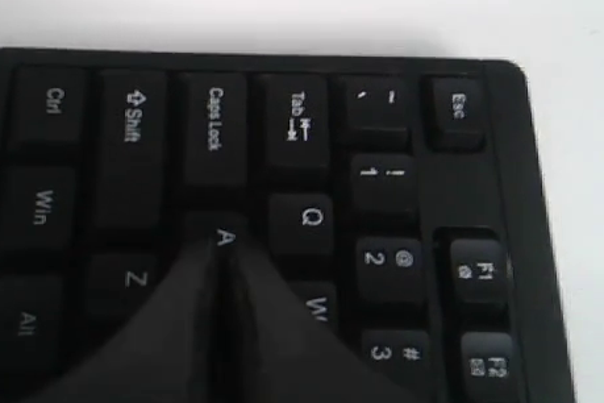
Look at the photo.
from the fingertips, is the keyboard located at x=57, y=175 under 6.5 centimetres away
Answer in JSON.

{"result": true}

